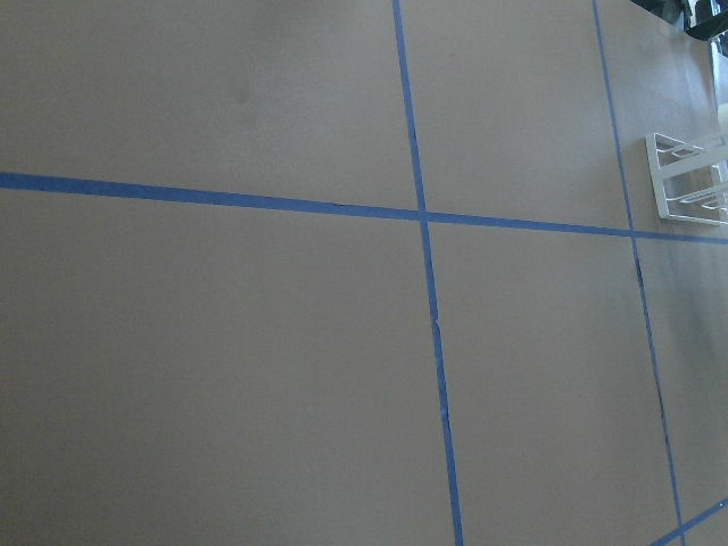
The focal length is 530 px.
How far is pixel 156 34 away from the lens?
0.387 meters

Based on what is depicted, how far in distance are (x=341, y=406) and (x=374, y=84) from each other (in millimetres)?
299

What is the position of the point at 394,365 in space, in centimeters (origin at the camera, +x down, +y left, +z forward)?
(7.8, -2.6, 46.1)

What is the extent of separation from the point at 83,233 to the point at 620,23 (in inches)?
33.50

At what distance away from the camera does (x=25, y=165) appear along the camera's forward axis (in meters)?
0.324

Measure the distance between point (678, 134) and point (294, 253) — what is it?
30.74 inches

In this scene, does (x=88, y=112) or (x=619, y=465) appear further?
(x=619, y=465)

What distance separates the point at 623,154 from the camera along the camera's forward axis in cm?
76.8

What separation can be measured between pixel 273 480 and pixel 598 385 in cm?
42.9

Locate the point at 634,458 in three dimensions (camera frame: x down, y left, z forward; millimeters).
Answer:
(226, -333, 651)

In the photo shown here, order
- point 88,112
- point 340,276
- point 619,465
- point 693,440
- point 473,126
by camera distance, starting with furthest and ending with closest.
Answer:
1. point 693,440
2. point 619,465
3. point 473,126
4. point 340,276
5. point 88,112

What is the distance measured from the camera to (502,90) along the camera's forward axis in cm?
62.1

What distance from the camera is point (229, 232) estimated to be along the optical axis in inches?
15.51

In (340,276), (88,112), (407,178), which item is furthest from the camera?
(407,178)

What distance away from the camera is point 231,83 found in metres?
0.416

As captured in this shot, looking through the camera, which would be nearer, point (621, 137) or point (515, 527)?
point (515, 527)

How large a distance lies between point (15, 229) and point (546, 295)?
0.509 m

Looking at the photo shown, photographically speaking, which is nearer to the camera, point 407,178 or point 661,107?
point 407,178

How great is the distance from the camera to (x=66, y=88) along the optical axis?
1.131 feet

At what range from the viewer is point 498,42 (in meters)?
0.633

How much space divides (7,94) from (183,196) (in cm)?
11.9

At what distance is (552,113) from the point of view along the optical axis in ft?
2.213

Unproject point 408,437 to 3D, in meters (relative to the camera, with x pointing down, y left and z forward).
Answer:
(0.139, -0.038, 0.458)
